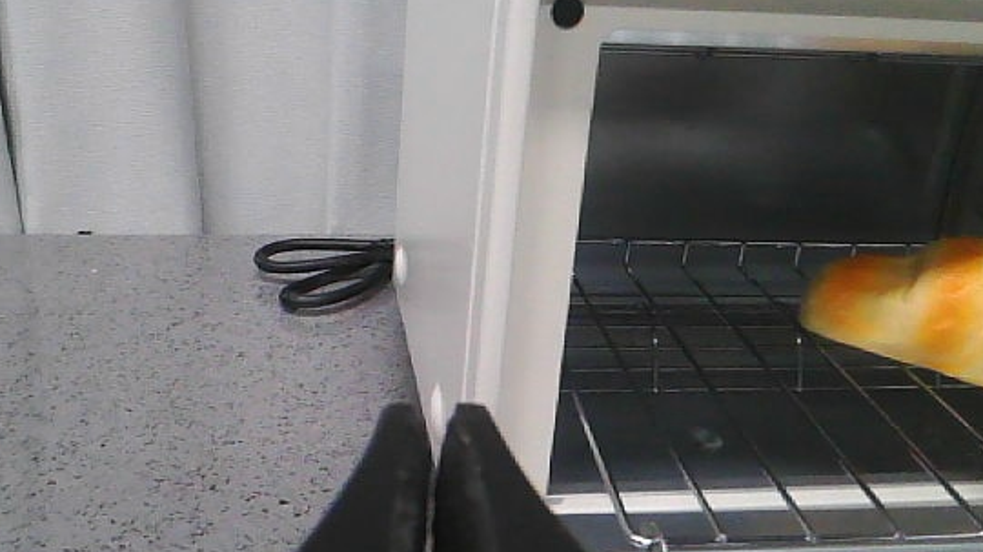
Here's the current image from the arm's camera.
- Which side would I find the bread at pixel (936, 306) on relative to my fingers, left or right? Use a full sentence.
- Compared with the jaws, the bread at pixel (936, 306) is off to the right.
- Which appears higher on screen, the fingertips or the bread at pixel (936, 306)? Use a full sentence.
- In the image, the bread at pixel (936, 306) appears higher than the fingertips.
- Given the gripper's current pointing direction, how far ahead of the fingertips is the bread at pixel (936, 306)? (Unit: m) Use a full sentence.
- The forward offset of the bread at pixel (936, 306) from the gripper's fingertips along the tool axis is 0.161 metres.
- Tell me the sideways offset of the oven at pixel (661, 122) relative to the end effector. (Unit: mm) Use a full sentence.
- To line the gripper up with the oven at pixel (661, 122), it needs to move 125 millimetres right.
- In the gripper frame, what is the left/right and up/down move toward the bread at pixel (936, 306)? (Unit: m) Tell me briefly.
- You'd move 0.162 metres right and 0.057 metres down.
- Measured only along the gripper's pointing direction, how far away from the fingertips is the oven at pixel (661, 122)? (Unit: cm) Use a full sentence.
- Ignoring sideways offset, the oven at pixel (661, 122) is ahead of the fingertips along the approach axis by 36.6 centimetres.
